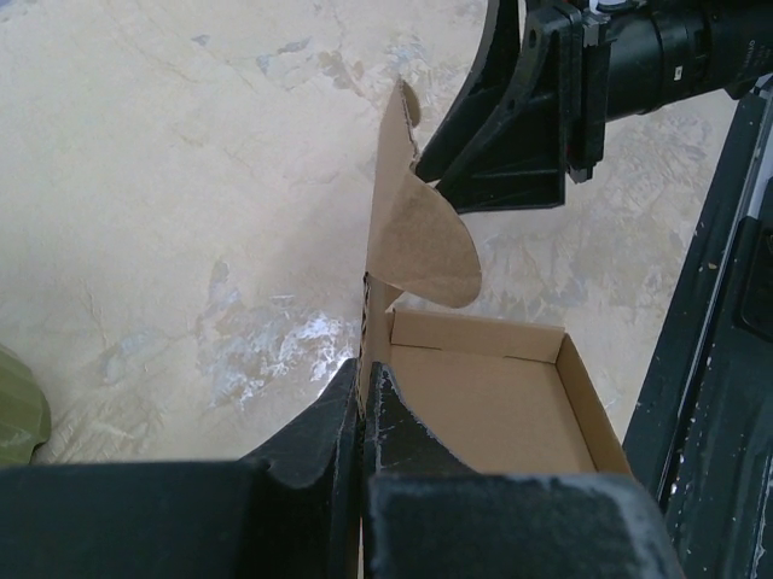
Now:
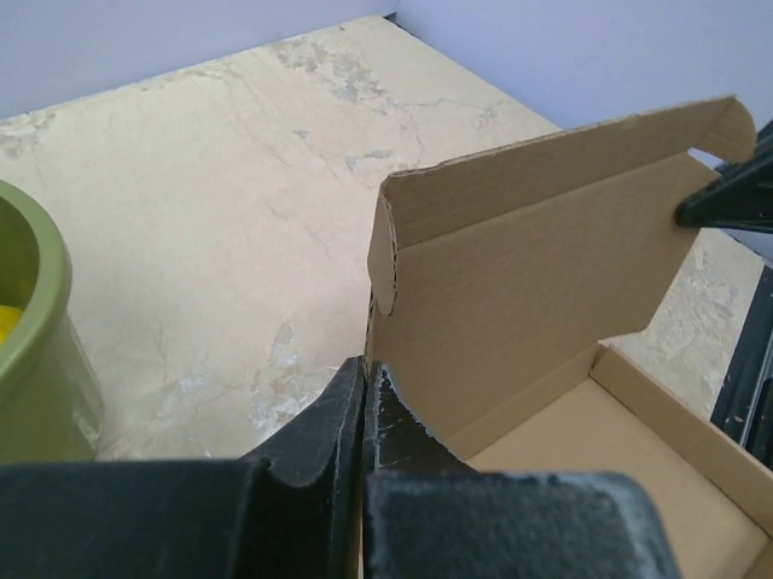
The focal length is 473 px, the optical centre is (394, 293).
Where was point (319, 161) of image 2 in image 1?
[227, 68]
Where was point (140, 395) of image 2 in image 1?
[82, 365]
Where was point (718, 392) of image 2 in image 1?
[690, 243]
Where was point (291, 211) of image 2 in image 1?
[205, 135]
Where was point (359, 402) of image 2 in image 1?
on the gripper
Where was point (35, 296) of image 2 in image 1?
out of view
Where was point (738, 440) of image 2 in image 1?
[711, 289]
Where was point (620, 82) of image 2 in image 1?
out of view
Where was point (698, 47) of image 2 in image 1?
out of view
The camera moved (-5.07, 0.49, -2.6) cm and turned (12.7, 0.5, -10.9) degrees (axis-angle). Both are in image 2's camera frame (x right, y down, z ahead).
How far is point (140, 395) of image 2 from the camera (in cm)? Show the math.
In image 1: (82, 365)
Lens distortion: small
Without the rotation = (82, 365) rotated by (-12.7, -0.5, 10.9) degrees = (43, 412)
Shift in x = 43 - 140 = -97 px
Pixels from centre = 43 - 394 = -351 px
Depth = (focal length * move right - pixels from centre * move ahead) / shift = (473 * (-5.07) - (-351) * (-2.6)) / (-97) = (-2398.11 - 912.6) / (-97) = -3310.71 / (-97) = 34.1 cm
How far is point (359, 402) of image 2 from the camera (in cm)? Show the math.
In image 1: it moves with the camera, so can't triangulate
Depth by eye ~ 10.7 cm
